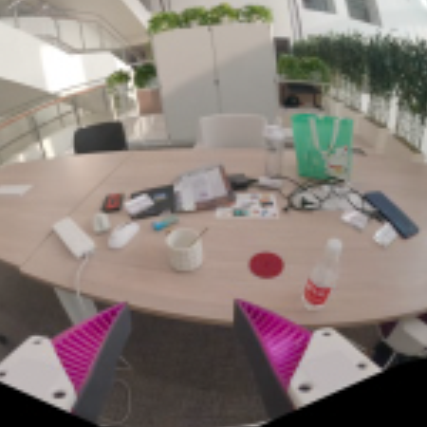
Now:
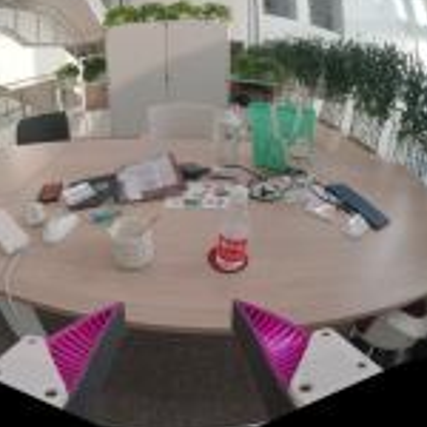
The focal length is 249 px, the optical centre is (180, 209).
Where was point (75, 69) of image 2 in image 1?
[126, 75]
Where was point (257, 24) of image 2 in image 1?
[299, 19]
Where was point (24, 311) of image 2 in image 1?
[85, 306]
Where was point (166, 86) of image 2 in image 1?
[217, 90]
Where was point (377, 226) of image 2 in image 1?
[405, 234]
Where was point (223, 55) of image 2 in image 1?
[268, 57]
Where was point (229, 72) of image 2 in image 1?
[276, 73]
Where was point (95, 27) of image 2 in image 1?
[140, 30]
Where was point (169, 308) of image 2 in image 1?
[213, 305]
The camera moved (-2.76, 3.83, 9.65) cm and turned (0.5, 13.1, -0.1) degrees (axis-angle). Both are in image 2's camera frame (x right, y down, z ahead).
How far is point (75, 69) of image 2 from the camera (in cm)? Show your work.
In image 1: (126, 75)
Lens distortion: too large to triangulate
Depth by eye ~ 277.2 cm
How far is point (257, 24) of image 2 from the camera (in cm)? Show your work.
In image 1: (299, 19)
Lens distortion: too large to triangulate
Depth by eye ~ 508.2 cm
